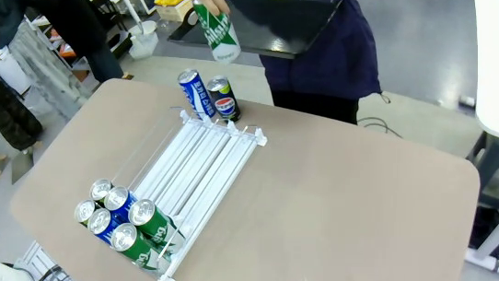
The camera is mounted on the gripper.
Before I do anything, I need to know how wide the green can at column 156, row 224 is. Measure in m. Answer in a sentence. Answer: Edge to edge, the green can at column 156, row 224 spans 0.049 m.
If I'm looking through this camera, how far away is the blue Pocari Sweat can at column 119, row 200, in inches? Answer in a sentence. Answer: Relative to the camera, the blue Pocari Sweat can at column 119, row 200 sits at a depth of 23.5 in.
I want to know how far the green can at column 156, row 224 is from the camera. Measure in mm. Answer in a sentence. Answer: From where the picture was taken, the green can at column 156, row 224 is about 571 mm away.
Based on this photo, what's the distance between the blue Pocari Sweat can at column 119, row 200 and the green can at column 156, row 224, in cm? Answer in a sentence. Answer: The segment joining the blue Pocari Sweat can at column 119, row 200 and the green can at column 156, row 224 has a length of 8.8 cm.
